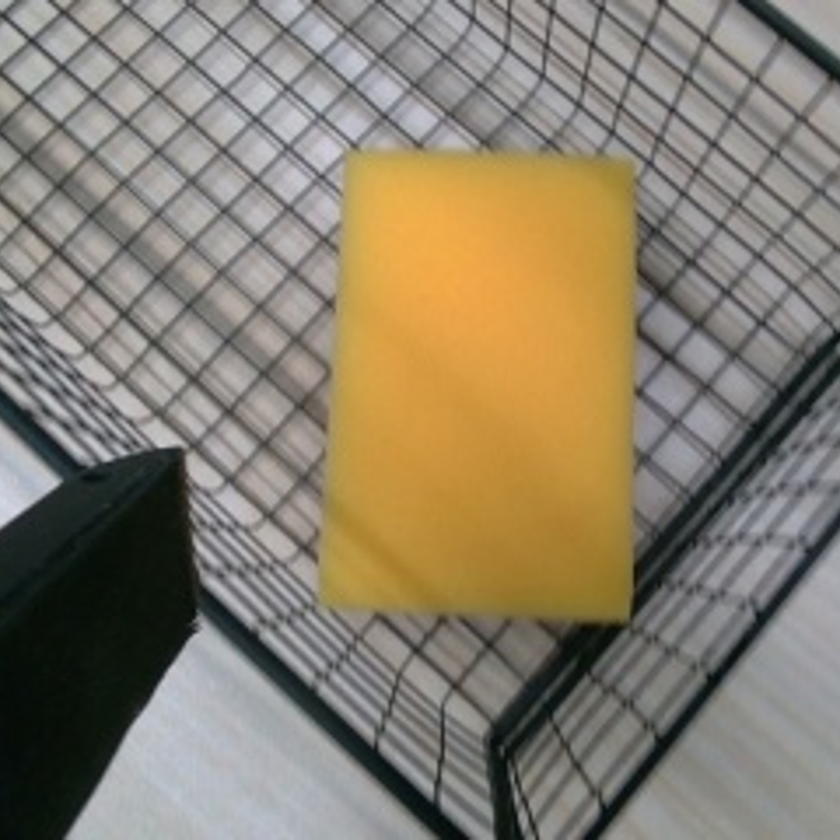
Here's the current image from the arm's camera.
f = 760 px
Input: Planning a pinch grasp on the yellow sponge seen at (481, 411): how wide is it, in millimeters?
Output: 67
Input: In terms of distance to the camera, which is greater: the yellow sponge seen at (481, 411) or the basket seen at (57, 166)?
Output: basket
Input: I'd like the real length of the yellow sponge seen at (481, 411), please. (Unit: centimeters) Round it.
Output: 10
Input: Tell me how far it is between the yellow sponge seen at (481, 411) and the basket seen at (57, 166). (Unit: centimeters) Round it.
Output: 14
